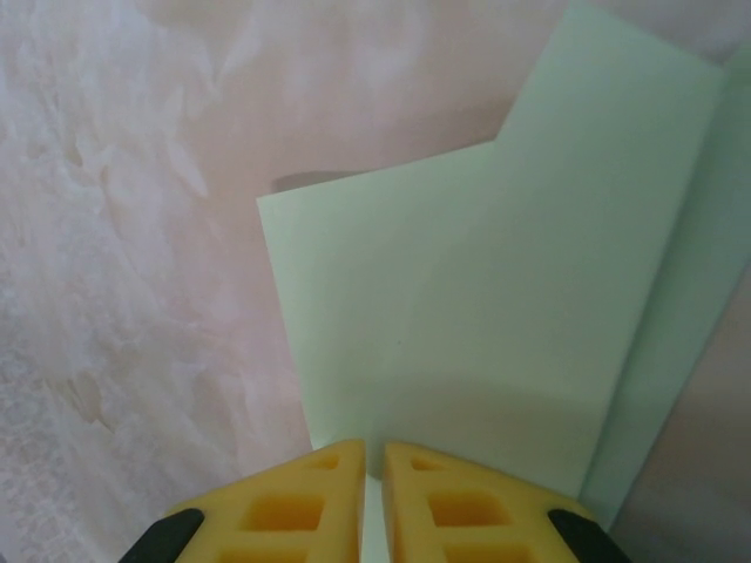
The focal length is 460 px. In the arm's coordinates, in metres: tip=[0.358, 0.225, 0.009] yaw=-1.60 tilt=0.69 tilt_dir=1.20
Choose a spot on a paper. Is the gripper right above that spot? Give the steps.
Paper: pixel (710, 246)
Where the gripper would land: (381, 459)
Gap right in the image ≈ 0.050 m
Gap up in the image ≈ 0.048 m
Image right, in the arm's axes = (cos(yaw), sin(yaw)) = (cos(-1.60), sin(-1.60)) = (-0.029, -1.000)
Image up, in the arm's axes = (-sin(yaw), cos(yaw)) = (1.000, -0.029)
Move = gap right · image right + gap up · image up = 0.050 · (-0.029, -1.000) + 0.048 · (1.000, -0.029) = (0.047, -0.051) m
New position = tip + move = (0.358, 0.225) + (0.047, -0.051) = (0.405, 0.174) m
Length of the move = √(0.047² + (-0.051)²) = 0.069 m
Lined up (within 0.02 m)? 0.069 ≥ 0.02, so no
